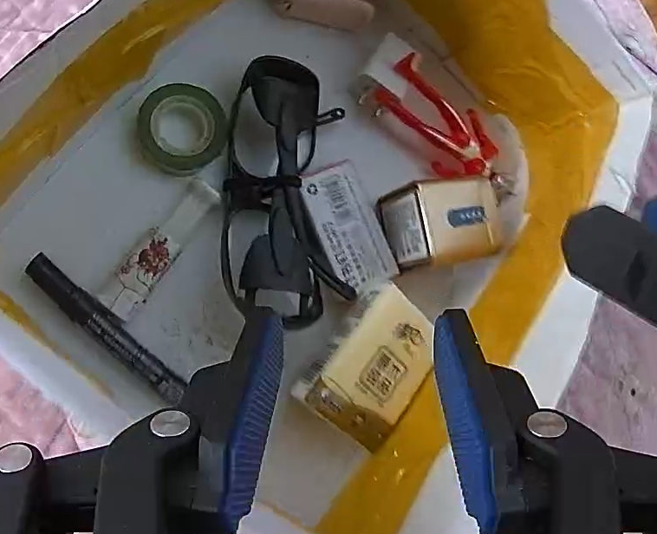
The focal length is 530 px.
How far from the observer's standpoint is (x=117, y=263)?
0.241 m

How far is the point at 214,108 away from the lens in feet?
0.866

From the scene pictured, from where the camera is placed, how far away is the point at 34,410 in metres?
0.218

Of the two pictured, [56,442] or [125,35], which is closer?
[125,35]

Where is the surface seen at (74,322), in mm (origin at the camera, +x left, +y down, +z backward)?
(117, 29, -226)

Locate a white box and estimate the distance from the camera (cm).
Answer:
(634,135), 25.7 cm

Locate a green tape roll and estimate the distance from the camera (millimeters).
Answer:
(178, 126), 257 millimeters

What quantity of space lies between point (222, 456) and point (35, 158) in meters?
0.180

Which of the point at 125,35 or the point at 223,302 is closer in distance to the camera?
the point at 125,35

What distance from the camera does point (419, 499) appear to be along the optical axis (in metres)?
0.214

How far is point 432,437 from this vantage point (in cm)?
23.9

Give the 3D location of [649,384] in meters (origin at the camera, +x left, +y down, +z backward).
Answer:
(-0.276, 0.113, -0.398)

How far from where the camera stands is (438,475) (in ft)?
0.710

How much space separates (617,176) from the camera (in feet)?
0.810

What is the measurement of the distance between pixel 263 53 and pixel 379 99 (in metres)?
0.073

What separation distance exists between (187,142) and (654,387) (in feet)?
1.391

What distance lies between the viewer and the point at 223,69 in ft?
0.893

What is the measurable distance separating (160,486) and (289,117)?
22.4cm

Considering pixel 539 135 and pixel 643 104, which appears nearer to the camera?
pixel 643 104

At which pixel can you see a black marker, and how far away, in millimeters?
(100,321), 227 millimeters
